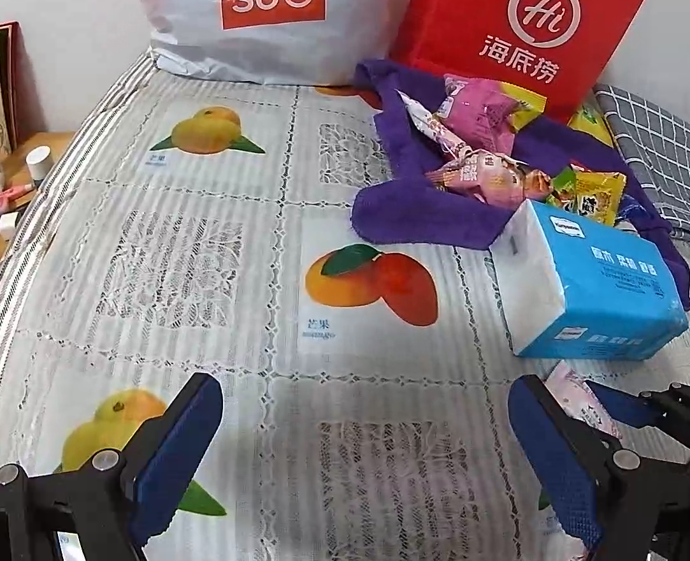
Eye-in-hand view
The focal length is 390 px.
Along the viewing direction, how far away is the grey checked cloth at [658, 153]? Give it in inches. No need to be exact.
Approximately 17 in.
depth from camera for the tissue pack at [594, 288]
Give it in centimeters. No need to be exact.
Approximately 20 cm.
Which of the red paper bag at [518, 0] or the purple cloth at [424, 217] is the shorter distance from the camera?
The purple cloth.
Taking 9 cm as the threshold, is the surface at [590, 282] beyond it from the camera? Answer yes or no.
Yes.
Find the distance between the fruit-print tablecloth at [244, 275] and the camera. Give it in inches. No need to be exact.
Approximately 8 in.
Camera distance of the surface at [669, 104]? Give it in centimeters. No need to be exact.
Approximately 48 cm.
